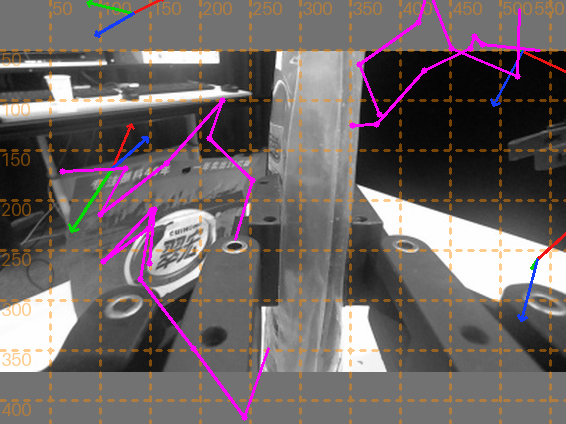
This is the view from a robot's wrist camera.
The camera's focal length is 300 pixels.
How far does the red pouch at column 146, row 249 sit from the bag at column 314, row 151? around 7.0 in
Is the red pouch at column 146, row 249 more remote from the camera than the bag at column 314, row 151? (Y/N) Y
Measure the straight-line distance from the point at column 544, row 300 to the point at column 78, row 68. around 71.7 in
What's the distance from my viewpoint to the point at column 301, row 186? around 3.0 in
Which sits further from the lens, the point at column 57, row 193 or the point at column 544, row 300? the point at column 57, row 193
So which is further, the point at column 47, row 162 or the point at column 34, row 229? the point at column 34, row 229
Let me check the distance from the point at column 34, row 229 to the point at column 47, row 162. around 19.6 in
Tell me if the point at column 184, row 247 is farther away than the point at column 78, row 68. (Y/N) N
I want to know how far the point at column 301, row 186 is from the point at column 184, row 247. around 7.5 in
